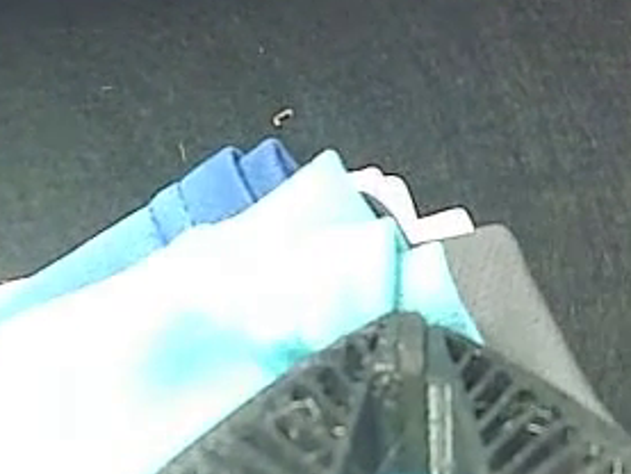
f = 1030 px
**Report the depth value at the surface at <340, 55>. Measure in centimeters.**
The surface at <340, 55> sits about 21.0cm away.

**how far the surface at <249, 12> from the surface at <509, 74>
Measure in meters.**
I'd say 0.055m.

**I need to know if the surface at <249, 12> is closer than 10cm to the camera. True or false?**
False

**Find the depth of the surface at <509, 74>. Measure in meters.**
Maybe 0.209m.

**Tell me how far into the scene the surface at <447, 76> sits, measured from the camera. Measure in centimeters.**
It's about 20.8cm away.

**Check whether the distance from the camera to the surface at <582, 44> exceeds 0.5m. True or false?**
False

